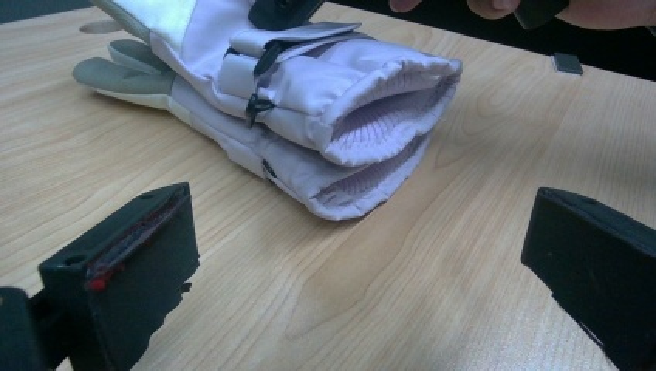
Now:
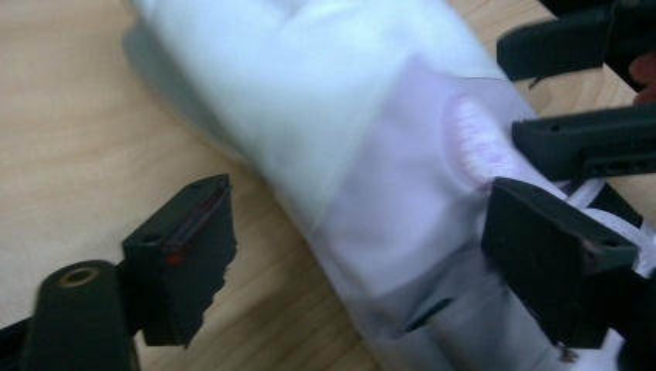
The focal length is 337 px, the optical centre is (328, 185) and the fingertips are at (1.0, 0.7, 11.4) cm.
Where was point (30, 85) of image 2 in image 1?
[21, 121]
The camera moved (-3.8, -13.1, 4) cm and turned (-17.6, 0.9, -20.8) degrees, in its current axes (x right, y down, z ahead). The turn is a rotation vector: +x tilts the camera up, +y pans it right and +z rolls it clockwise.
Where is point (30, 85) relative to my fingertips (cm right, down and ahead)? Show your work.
Same point in image 1: (21, 121)
Lens distortion: small
With the camera's turn undone = (21, 121) rotated by (17.6, -0.9, 20.8) degrees = (27, -131)
Parallax in y = -131 - 85 = -216 px
Pixels from centre = -131 - 185 = -316 px
Depth = (focal length * move down - pixels from centre * move ahead) / parallax = (337 * (-13.1) - (-316) * 4) / (-216) = (-4414.7 - (-1264)) / (-216) = -3150.7 / (-216) = 14.6 cm
Right of the camera: about -13.1 cm
Down from the camera: about -4.4 cm
Offset = (right, down, depth) - fingertips = (-13.1, -4.4, 14.6) - (1.0, 0.7, 11.4) = (-14.1, -5.1, 3.2) cm
Between the fingers? no
